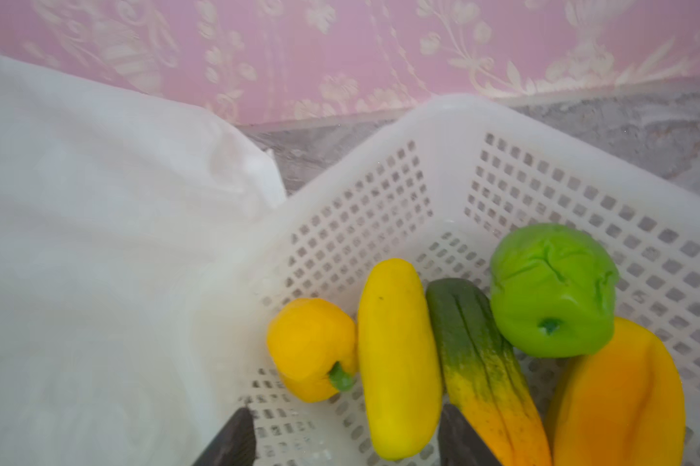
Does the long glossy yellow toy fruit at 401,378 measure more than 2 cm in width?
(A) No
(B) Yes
(B) Yes
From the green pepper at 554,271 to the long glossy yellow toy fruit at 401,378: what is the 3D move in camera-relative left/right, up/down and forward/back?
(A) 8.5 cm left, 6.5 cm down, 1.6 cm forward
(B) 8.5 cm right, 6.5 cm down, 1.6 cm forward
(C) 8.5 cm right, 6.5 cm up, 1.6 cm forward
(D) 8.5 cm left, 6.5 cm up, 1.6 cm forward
(A) 8.5 cm left, 6.5 cm down, 1.6 cm forward
